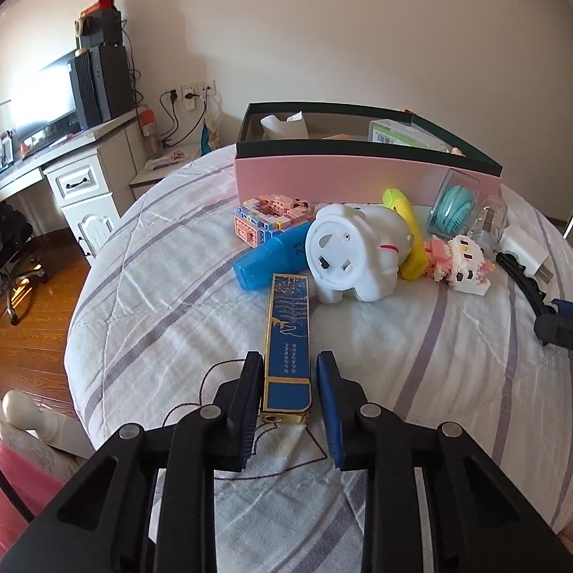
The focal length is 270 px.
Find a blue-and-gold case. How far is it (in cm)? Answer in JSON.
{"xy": [287, 362], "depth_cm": 11.0}
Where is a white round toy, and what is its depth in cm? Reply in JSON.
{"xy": [355, 249], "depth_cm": 12.6}
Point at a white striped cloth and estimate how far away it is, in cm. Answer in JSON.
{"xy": [162, 311], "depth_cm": 14.6}
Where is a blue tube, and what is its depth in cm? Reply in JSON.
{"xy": [282, 253], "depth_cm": 15.5}
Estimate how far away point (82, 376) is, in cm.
11.8
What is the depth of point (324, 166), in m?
0.21
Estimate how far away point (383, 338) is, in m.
0.13
